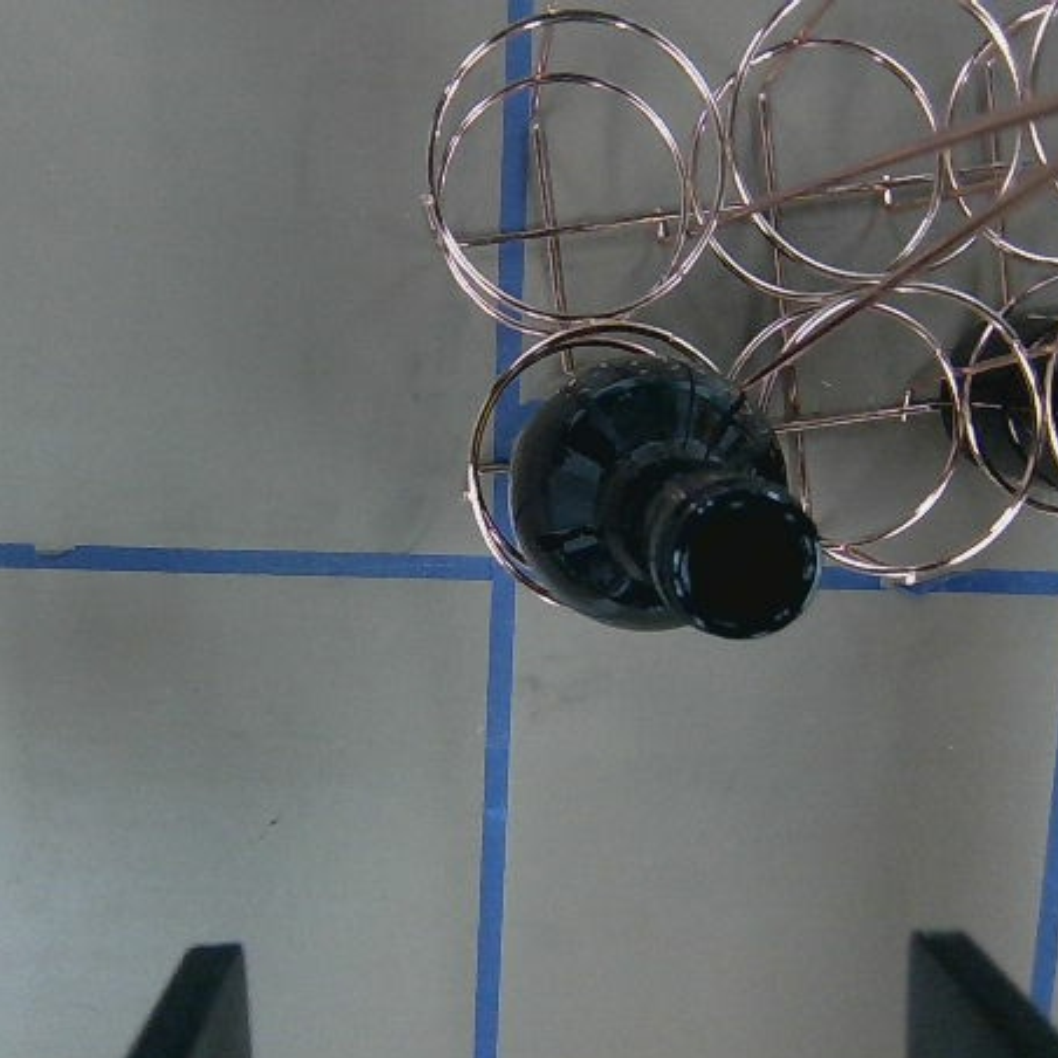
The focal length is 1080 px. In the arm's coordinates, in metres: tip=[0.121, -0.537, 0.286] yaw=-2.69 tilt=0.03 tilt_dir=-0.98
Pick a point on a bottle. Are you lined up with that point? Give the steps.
Bottle: pixel (658, 516)
Going straight down, the gripper lands at: (524, 657)
Gap right in the picture ≈ 0.021 m
Gap up in the picture ≈ 0.064 m
Picture right, in the arm's axes = (cos(yaw), sin(yaw)) = (cos(-2.69), sin(-2.69)) = (-0.900, -0.436)
Picture up, in the arm's axes = (-sin(yaw), cos(yaw)) = (0.436, -0.900)
Move = gap right · picture right + gap up · picture up = 0.021 · (-0.900, -0.436) + 0.064 · (0.436, -0.900) = (0.009, -0.067) m
Goal = tip + move = (0.121, -0.537) + (0.009, -0.067) = (0.130, -0.604) m
Length of the move = √(0.009² + (-0.067)²) = 0.068 m
Lined up (within 0.02 m)? 0.068 ≥ 0.02, so no
